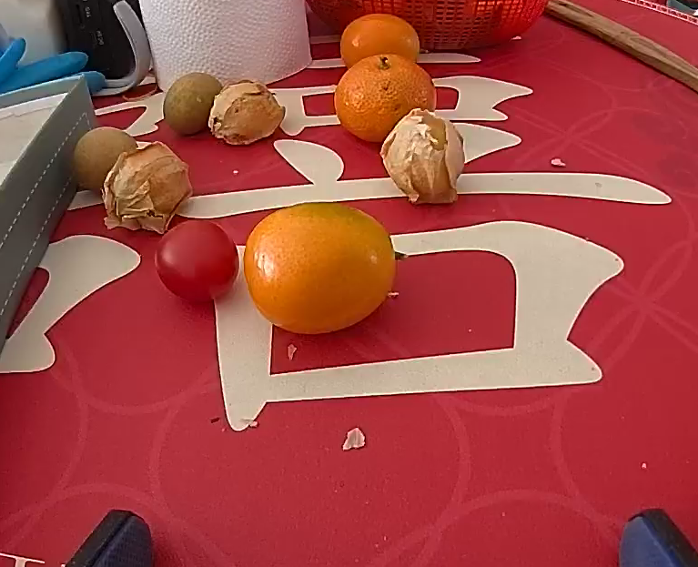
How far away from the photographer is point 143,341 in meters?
0.150

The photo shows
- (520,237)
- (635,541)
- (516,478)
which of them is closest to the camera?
(635,541)

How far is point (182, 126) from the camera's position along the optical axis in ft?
0.727

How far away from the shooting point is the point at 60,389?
0.139 metres

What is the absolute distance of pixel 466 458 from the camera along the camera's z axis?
0.120 metres

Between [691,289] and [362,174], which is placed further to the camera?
[362,174]

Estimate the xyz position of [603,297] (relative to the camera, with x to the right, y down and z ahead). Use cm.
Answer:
(7.5, 0.3, 15.3)

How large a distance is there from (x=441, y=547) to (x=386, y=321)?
6.3 cm

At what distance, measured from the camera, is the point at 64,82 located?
0.667 feet

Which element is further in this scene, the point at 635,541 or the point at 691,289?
the point at 691,289

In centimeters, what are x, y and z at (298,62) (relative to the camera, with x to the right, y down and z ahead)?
(-2.6, -11.2, 26.6)

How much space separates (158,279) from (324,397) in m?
0.069

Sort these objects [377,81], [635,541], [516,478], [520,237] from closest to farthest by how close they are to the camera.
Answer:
[635,541]
[516,478]
[520,237]
[377,81]

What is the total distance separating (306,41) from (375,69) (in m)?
0.087

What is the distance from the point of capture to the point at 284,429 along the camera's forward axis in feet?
0.420

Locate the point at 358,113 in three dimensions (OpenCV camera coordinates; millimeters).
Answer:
(3, -63, 200)

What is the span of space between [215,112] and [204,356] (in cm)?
11.2

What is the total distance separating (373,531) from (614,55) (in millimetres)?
306

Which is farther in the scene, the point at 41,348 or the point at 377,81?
the point at 377,81

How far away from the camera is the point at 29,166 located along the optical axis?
17.1 centimetres

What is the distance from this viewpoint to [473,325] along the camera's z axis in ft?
0.484

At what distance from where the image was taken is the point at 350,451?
12.3 cm

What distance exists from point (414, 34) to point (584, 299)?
5.98 inches
